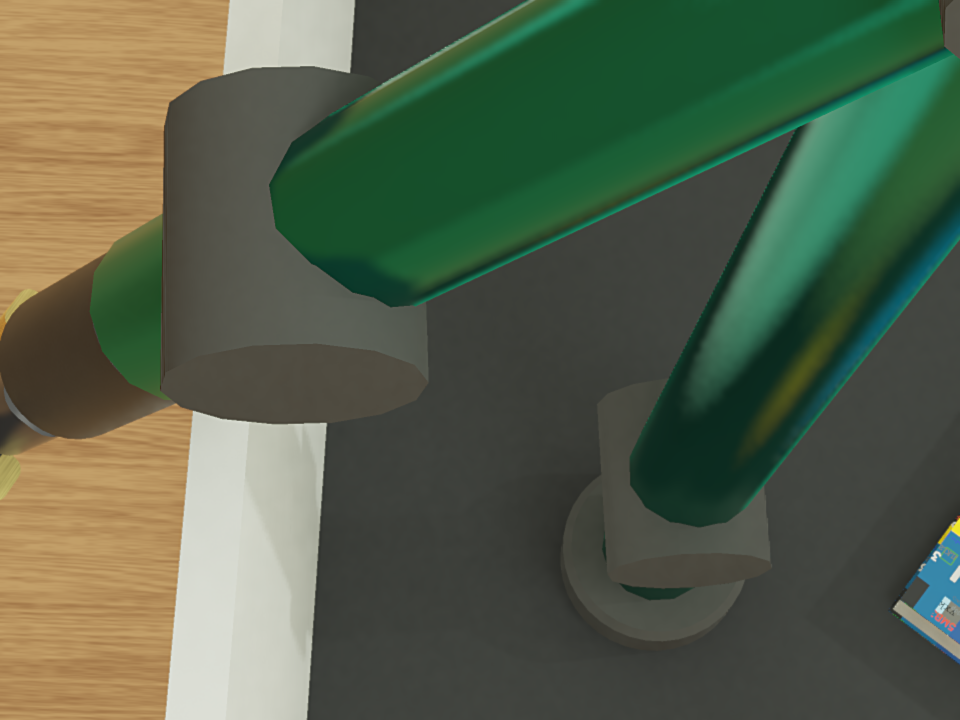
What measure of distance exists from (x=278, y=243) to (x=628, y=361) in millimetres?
555

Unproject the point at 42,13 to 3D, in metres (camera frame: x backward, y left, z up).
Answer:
(-1.984, 0.446, 0.353)

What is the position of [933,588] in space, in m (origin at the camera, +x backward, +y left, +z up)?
(-0.964, -0.225, -0.113)

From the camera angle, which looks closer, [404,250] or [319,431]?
[404,250]

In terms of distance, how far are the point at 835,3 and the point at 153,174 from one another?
1593 millimetres

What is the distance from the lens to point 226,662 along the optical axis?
657mm

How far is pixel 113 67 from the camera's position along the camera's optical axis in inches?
77.40

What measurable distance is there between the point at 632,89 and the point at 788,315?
172mm

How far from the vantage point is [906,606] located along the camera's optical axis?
97.1 centimetres

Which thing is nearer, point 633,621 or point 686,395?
point 686,395

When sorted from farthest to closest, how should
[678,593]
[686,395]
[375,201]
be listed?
1. [678,593]
2. [686,395]
3. [375,201]

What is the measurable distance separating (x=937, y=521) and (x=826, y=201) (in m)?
0.533

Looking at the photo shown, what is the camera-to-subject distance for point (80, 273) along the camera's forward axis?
1.933ft

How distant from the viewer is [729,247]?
105.1 centimetres

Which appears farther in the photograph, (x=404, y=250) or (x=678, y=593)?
(x=678, y=593)

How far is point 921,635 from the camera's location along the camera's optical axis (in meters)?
0.985

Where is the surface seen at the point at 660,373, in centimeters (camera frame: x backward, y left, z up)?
(-102.8, -9.5, -0.7)

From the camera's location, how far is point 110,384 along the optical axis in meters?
0.579

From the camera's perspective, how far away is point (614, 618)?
37.46 inches

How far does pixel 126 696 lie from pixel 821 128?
54.63 inches

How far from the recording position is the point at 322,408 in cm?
53.5

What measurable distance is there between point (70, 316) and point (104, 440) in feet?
4.222

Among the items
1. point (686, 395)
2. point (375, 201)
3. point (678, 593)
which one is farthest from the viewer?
point (678, 593)
